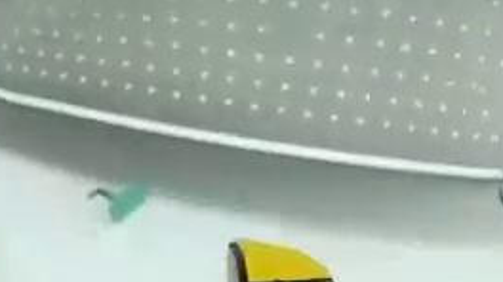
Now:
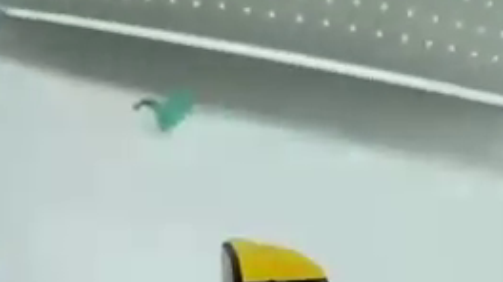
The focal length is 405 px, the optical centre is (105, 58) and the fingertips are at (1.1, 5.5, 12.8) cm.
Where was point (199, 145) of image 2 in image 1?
[152, 236]
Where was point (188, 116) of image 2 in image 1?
[142, 206]
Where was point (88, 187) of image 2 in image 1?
[43, 277]
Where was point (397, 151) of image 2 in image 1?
[352, 230]
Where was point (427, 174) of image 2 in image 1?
[385, 249]
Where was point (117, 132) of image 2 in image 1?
[72, 221]
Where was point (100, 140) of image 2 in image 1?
[55, 229]
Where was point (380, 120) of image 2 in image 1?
[333, 201]
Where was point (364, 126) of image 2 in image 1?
[317, 207]
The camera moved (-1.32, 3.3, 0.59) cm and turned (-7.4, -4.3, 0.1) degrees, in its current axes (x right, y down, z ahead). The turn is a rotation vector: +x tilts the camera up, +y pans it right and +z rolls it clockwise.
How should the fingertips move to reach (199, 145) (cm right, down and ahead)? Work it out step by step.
Same point in image 1: (152, 236)
Lens distortion: too large to triangulate
Depth: about 30.3 cm
Right of the camera: about 7.3 cm
Down from the camera: about 6.8 cm
From the fingertips = (right, down, depth) - fingertips = (7.3, 6.8, 30.3) - (1.1, 5.5, 12.8) = (6.2, 1.3, 17.5) cm
Between the fingers? no
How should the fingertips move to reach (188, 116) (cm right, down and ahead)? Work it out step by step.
Same point in image 1: (142, 206)
Lens distortion: too large to triangulate
Depth: about 33.2 cm
Right of the camera: about 7.0 cm
Down from the camera: about 4.9 cm
From the fingertips = (right, down, depth) - fingertips = (7.0, 4.9, 33.2) - (1.1, 5.5, 12.8) = (5.9, -0.6, 20.4) cm
Between the fingers? no
